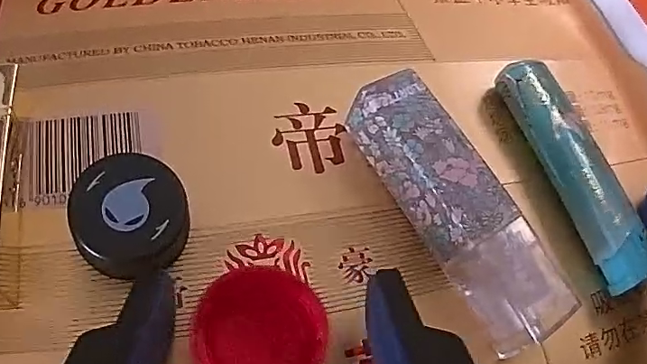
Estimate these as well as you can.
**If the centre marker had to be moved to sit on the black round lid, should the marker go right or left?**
left

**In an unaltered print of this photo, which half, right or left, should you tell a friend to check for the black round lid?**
left

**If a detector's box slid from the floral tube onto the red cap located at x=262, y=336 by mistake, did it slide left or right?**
left

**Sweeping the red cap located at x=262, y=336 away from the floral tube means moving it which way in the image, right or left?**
left

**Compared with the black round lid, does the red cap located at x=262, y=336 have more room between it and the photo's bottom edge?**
no

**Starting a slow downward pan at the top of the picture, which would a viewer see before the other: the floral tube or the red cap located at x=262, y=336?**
the floral tube

